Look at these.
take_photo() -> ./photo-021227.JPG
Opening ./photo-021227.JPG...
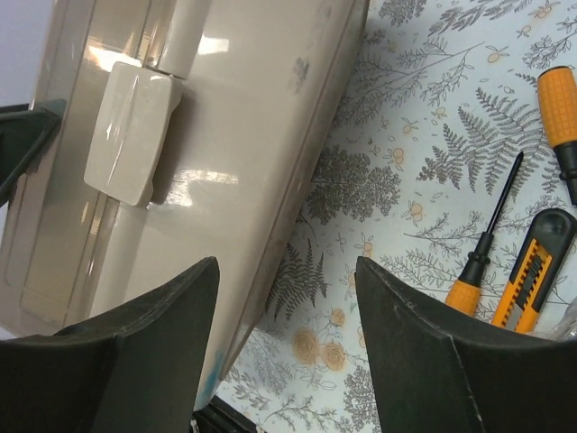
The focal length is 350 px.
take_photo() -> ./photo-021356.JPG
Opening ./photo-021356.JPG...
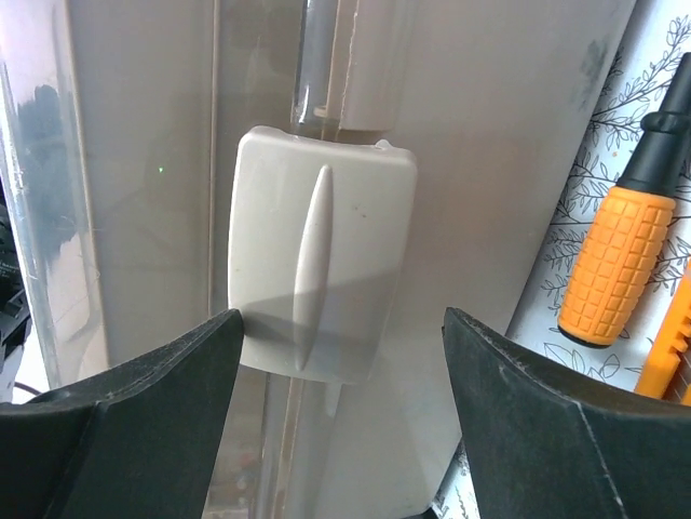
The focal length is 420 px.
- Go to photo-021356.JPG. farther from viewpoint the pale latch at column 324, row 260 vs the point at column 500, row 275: the point at column 500, row 275
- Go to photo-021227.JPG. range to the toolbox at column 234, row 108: 22.7 centimeters
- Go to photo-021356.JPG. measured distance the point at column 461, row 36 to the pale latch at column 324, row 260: 8.2 centimeters
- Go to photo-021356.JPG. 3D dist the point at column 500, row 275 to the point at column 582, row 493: 13.0 centimeters
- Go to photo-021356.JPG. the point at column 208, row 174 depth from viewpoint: 15.7 centimeters
